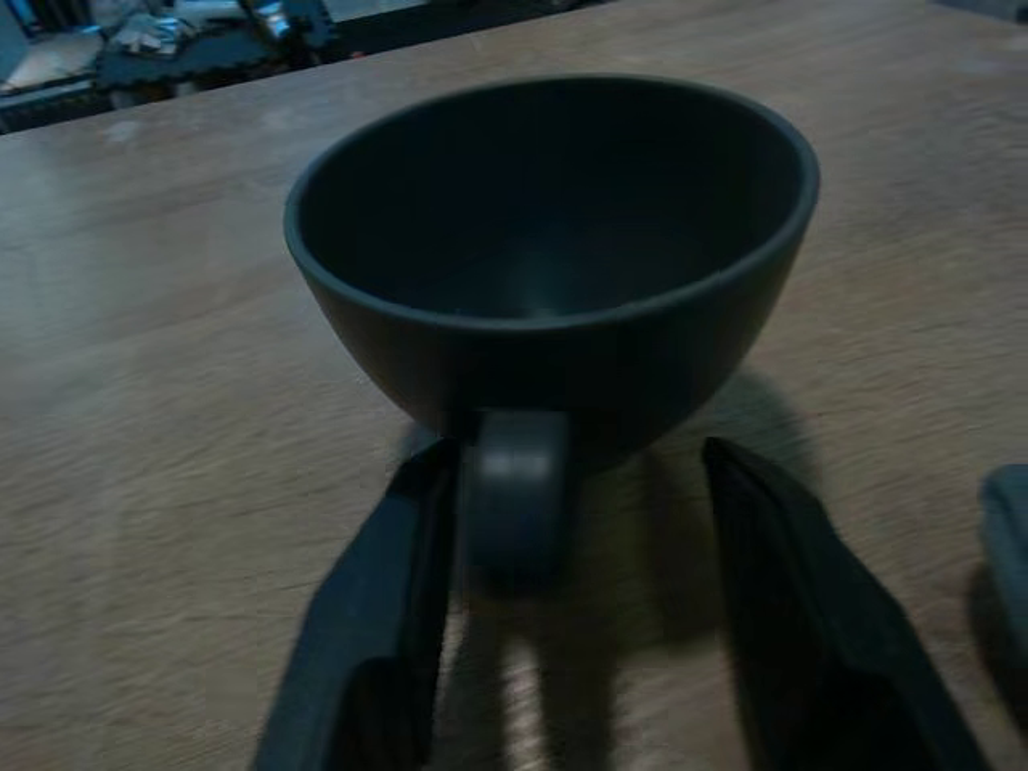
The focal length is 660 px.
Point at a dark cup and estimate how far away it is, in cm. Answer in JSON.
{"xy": [548, 261], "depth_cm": 15.9}
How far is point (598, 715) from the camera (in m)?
0.107
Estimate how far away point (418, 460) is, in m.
0.098
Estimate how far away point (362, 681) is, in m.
0.066
